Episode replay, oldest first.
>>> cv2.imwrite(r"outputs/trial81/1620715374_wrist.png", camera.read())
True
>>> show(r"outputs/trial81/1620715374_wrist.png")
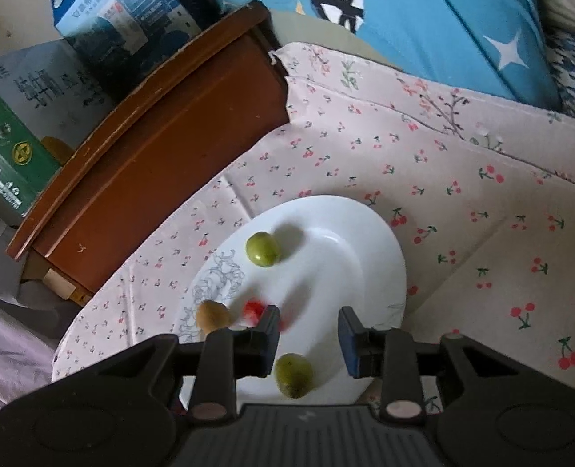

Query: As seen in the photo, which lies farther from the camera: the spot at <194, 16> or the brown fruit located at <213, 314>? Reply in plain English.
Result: Of the spot at <194, 16> and the brown fruit located at <213, 314>, the one with the larger depth is the spot at <194, 16>.
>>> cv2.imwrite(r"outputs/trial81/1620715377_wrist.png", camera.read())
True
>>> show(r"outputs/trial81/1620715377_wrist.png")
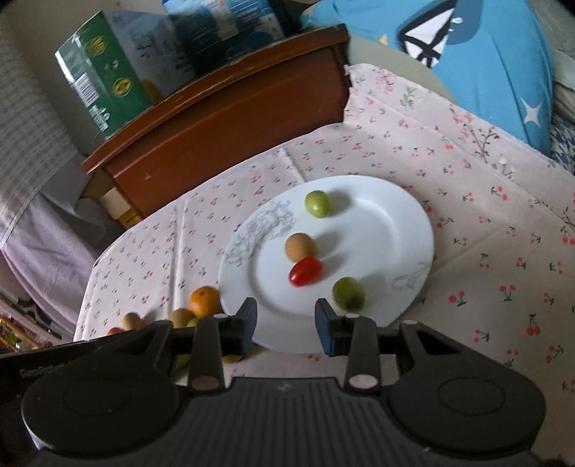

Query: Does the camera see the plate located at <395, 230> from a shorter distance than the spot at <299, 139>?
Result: Yep.
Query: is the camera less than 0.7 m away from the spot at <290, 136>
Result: Yep.
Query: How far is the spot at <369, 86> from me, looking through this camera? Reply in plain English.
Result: Along the camera's viewing axis, the spot at <369, 86> is 0.328 m out.
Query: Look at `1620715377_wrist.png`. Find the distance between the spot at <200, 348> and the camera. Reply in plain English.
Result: From the lens, the spot at <200, 348> is about 0.073 m away.
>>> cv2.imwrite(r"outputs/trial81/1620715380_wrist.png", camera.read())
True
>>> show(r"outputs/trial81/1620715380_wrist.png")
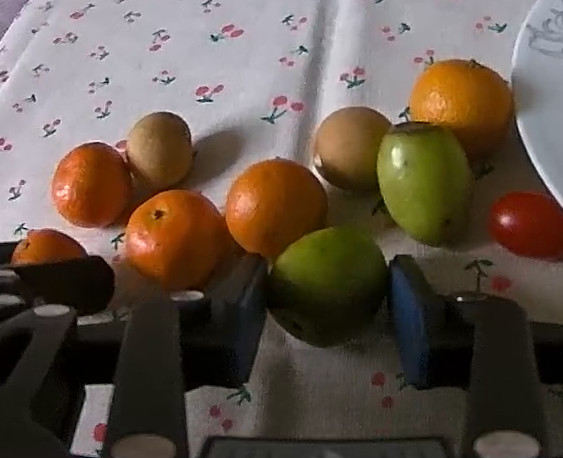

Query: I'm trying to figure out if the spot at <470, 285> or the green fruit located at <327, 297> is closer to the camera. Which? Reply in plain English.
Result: Depth-wise, of the spot at <470, 285> and the green fruit located at <327, 297>, the nearer is the green fruit located at <327, 297>.
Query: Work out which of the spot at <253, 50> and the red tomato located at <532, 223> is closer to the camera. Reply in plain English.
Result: Measured from the camera, the closer of the spot at <253, 50> and the red tomato located at <532, 223> is the red tomato located at <532, 223>.
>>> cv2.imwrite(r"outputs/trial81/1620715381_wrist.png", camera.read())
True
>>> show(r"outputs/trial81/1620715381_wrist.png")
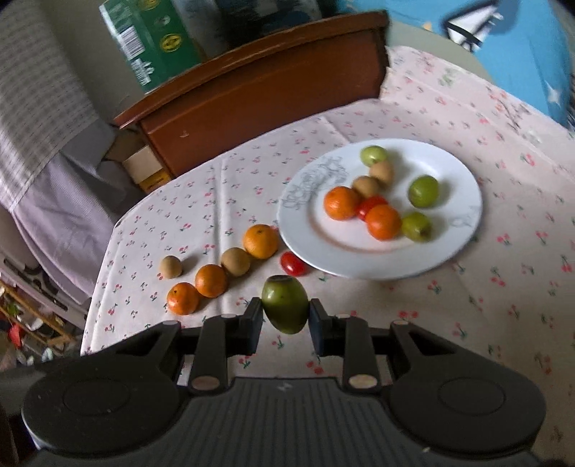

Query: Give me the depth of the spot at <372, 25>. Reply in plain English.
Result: The z-distance from the camera to the spot at <372, 25> is 0.313 m.
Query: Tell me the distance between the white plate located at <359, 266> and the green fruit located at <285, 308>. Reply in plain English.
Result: From the white plate located at <359, 266> to the green fruit located at <285, 308> it is 0.091 m.
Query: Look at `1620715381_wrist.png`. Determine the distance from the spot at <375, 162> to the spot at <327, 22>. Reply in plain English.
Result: The distance separating the spot at <375, 162> and the spot at <327, 22> is roughly 0.255 m.
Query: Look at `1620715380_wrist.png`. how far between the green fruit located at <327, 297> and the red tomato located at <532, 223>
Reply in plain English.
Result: From the green fruit located at <327, 297> to the red tomato located at <532, 223> it is 0.064 m.
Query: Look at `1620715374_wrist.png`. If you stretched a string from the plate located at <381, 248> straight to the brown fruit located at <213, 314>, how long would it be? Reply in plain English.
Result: Taking depth into account, the plate located at <381, 248> and the brown fruit located at <213, 314> are 0.129 m apart.
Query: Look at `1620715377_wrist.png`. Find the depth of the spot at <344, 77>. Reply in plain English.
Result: Looking through the camera, the spot at <344, 77> is about 0.374 m away.
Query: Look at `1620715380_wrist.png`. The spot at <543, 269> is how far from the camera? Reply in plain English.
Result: The spot at <543, 269> is at a depth of 0.165 m.
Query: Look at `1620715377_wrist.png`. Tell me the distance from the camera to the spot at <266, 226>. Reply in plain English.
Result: From the lens, the spot at <266, 226> is about 0.300 m away.
